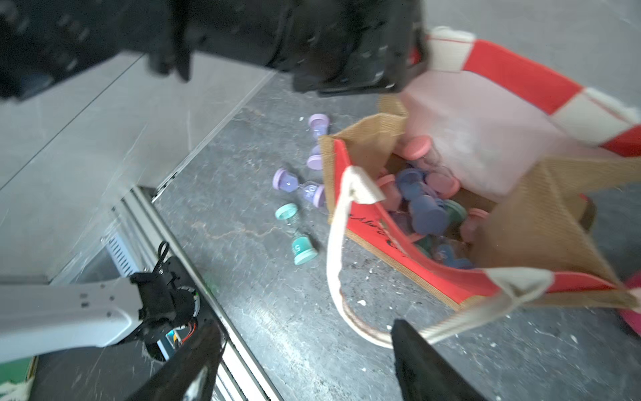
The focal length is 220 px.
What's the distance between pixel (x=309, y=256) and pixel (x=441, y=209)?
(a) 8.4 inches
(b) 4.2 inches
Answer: (a) 8.4 inches
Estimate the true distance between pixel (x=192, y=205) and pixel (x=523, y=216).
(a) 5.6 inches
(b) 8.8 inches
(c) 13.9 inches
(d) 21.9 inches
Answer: (d) 21.9 inches
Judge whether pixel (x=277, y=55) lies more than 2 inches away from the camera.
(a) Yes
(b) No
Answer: (a) Yes
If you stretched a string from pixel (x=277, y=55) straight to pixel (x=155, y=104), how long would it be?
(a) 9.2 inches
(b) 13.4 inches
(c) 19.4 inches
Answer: (c) 19.4 inches
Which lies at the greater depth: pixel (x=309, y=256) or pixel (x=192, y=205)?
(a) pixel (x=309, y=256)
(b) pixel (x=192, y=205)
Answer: (b) pixel (x=192, y=205)
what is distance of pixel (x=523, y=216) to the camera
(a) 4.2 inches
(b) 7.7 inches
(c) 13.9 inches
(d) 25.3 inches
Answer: (b) 7.7 inches
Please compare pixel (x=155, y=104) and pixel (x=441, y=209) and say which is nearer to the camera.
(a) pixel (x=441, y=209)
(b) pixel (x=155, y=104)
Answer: (a) pixel (x=441, y=209)
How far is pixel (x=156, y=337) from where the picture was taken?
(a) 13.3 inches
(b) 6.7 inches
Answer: (a) 13.3 inches
